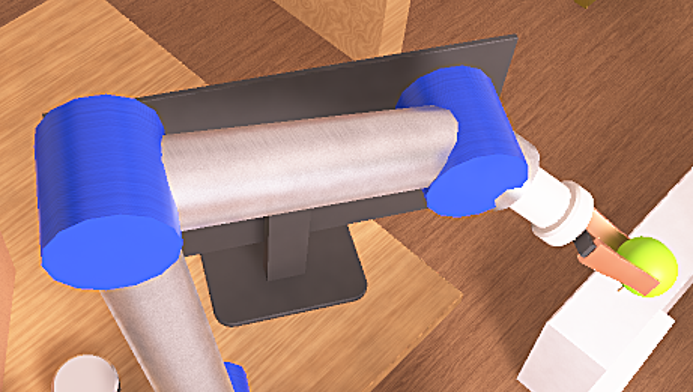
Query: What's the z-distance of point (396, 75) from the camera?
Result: Around 3.6 feet.
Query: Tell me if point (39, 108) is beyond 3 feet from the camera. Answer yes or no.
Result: Yes.
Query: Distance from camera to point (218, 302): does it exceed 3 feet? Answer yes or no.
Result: Yes.
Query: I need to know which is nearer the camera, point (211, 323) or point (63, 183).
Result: Point (63, 183).
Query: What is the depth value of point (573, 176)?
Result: Around 7.6 feet.
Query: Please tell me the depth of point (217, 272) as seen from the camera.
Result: Around 4.5 feet.
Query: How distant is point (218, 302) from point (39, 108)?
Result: Around 1.5 feet.
